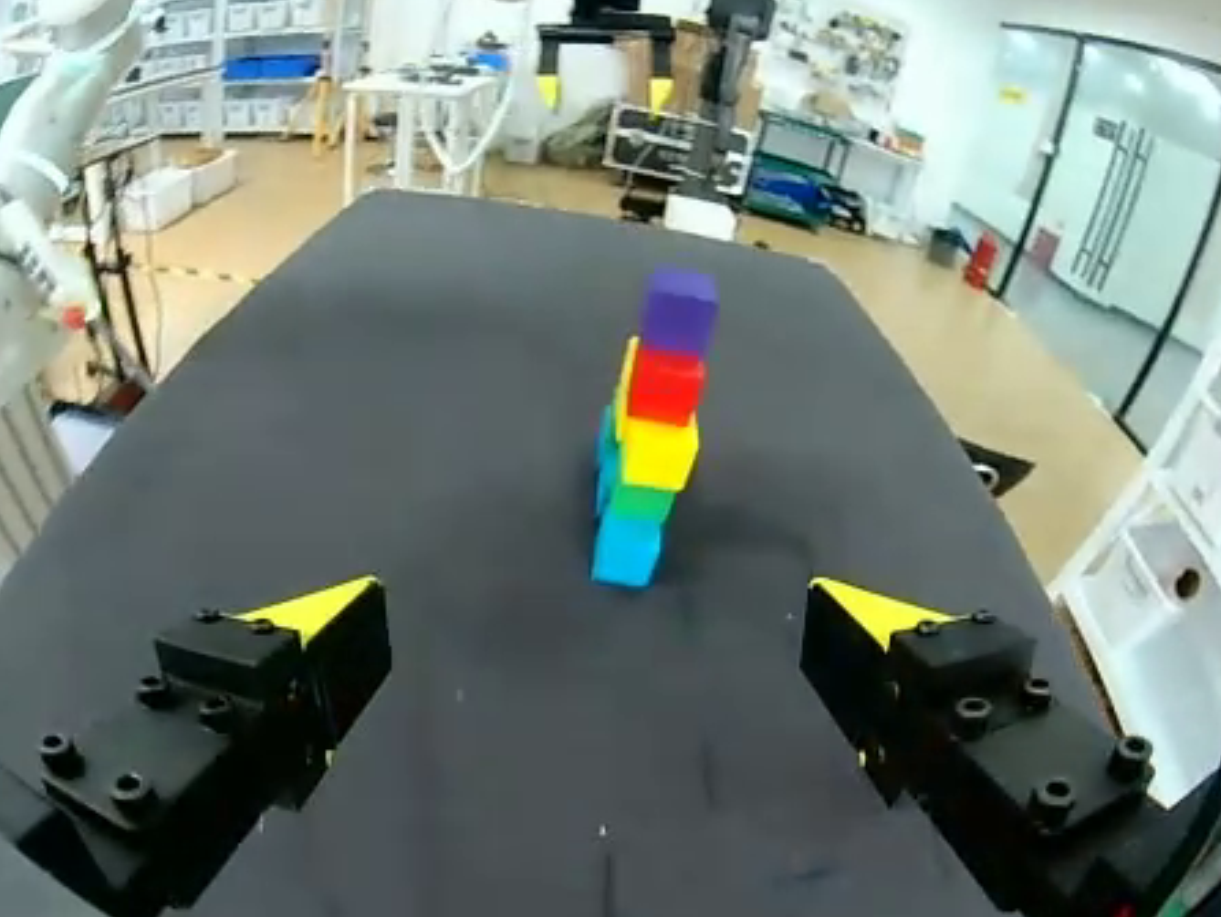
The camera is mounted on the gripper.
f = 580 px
The purple cube at x=683, y=307 has a width of 3.3cm.
Edge to edge, the red cube at x=669, y=379 spans 3.2cm.
In camera coordinates, the purple cube at x=683, y=307 has a depth of 25.4cm.
